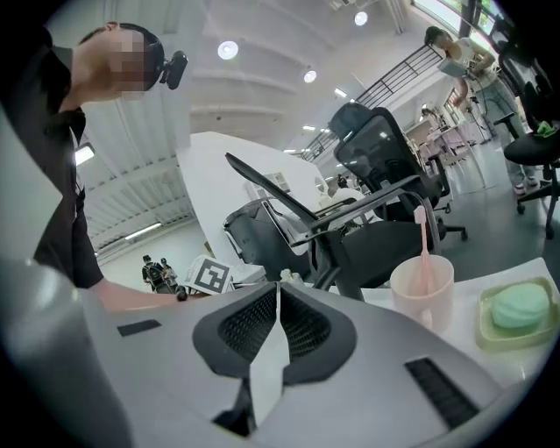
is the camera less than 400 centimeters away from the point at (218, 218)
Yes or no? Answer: Yes
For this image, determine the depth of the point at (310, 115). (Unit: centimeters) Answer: 557.9
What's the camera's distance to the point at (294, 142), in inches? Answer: 279.6
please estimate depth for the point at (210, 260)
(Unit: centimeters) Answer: 22.7
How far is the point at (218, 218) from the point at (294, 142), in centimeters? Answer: 738.4
